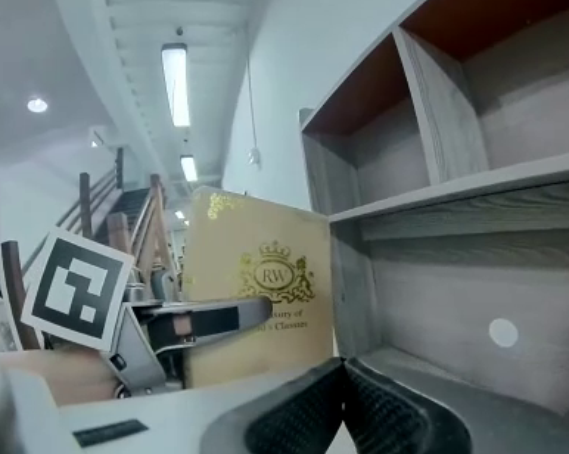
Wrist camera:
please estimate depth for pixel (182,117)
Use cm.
231.6cm.

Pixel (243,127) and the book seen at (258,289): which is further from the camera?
Pixel (243,127).

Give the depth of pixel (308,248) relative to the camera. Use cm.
24.0cm.

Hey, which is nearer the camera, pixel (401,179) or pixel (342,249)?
Pixel (401,179).

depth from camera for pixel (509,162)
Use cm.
18.8cm.

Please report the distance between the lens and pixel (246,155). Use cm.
188.2cm.

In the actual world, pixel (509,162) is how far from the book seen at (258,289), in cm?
34.0cm.

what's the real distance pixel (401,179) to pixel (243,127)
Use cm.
178.1cm.

